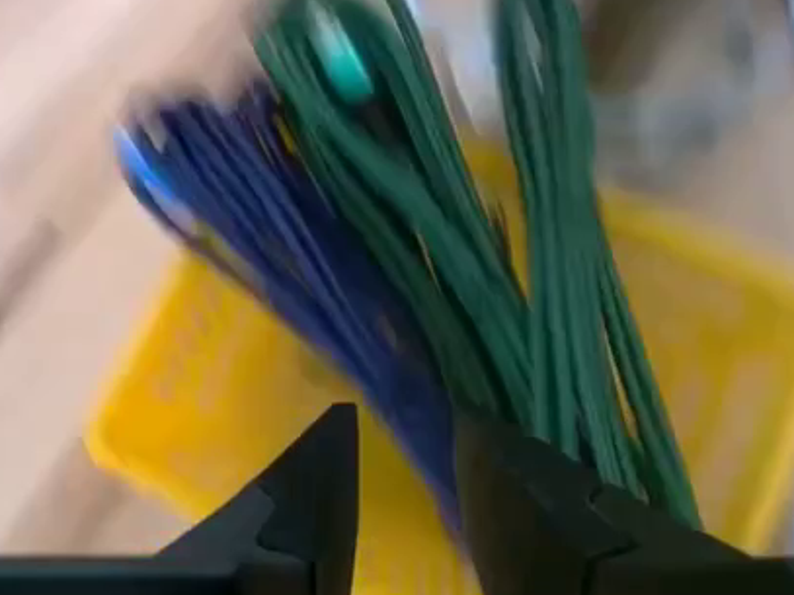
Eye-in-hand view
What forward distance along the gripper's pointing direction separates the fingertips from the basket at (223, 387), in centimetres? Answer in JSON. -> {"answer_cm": 7.0}
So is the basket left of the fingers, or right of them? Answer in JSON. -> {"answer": "left"}
